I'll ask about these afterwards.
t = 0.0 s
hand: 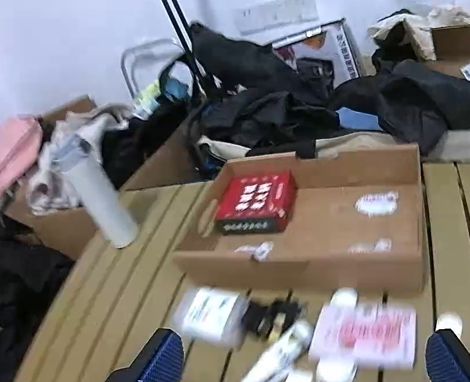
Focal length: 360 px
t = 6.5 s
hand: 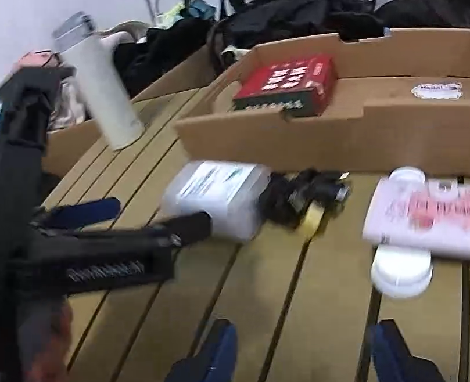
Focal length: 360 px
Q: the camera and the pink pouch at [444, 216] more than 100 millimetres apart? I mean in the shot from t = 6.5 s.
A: yes
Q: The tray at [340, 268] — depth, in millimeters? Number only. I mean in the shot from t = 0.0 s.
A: 369
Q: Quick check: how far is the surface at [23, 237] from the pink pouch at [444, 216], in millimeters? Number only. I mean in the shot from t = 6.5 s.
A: 237
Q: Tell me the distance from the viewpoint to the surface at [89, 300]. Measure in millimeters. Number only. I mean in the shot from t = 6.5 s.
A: 313
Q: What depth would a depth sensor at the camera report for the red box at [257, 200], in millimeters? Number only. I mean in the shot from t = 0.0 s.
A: 544
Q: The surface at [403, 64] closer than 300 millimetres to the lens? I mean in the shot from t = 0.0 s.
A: no
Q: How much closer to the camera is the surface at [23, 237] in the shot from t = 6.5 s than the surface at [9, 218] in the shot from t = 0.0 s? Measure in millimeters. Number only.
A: 1036
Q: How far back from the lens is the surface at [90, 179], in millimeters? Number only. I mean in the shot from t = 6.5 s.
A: 518
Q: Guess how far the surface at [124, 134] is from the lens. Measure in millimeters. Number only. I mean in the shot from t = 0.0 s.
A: 911
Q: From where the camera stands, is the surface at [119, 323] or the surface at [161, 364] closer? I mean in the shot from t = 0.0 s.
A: surface at [161, 364]
